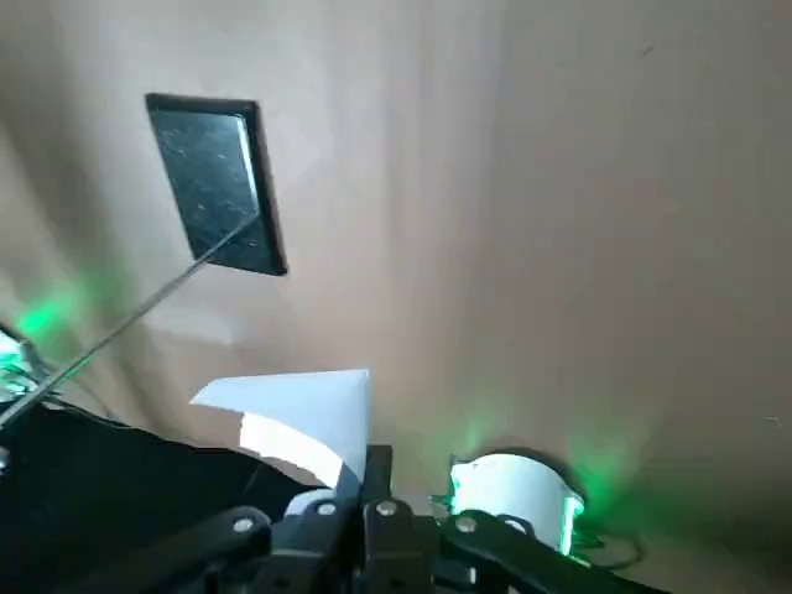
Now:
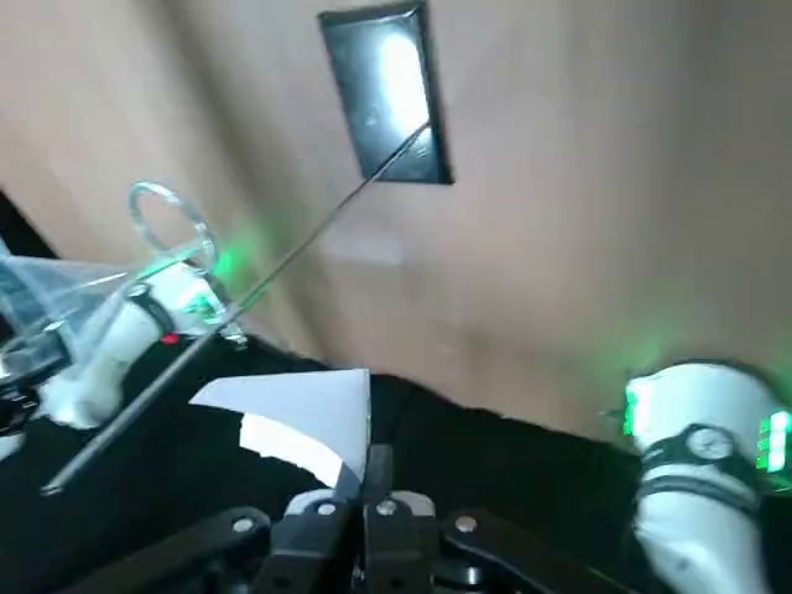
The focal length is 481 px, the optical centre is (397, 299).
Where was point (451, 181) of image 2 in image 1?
[283, 270]
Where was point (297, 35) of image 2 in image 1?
[122, 109]
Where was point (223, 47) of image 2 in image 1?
[35, 103]
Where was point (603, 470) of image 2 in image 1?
hidden
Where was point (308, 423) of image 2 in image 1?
moved
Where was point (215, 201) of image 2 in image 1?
[26, 256]
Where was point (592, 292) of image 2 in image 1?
[416, 385]
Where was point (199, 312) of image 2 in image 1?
[2, 376]
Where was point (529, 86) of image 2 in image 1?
[353, 198]
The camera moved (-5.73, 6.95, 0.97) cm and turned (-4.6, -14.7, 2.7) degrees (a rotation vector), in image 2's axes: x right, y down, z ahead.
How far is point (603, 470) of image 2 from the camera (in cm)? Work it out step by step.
Match in image 1: hidden, so can't triangulate
Estimated depth ≈ 78.8 cm
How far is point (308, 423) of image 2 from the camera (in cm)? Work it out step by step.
Match in image 1: it moved, so can't triangulate
Estimated depth ≈ 14.2 cm
